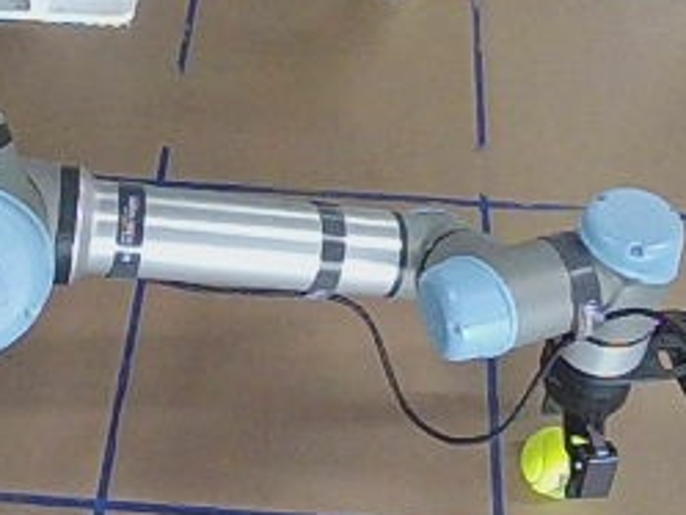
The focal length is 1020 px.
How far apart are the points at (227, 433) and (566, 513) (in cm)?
35.2
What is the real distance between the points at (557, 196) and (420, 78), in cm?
24.6
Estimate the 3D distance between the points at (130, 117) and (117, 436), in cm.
43.7
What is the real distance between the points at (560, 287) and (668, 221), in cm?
9.3
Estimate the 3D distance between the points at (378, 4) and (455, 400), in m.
0.612
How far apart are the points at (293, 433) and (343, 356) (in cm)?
10.5
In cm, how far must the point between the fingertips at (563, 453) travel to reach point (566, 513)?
7.8
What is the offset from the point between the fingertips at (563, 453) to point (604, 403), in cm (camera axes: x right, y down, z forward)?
0.3, -7.0, -12.1
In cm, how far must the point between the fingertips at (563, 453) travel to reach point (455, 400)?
14.0
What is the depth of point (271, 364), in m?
1.110
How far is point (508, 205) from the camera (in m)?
1.236
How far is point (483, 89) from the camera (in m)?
1.342
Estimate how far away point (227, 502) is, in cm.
102.3
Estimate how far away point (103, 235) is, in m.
0.774
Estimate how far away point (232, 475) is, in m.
1.039
